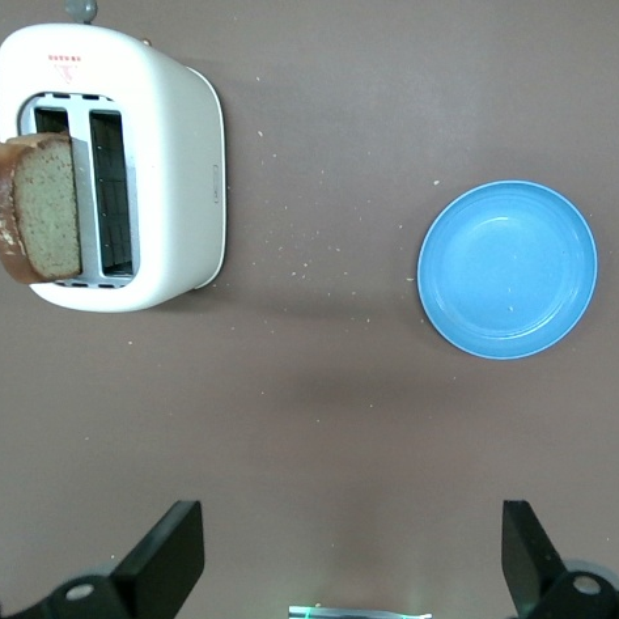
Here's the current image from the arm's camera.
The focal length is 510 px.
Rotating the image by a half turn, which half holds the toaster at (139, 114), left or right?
right
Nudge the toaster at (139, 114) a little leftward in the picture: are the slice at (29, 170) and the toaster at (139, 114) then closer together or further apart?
closer together
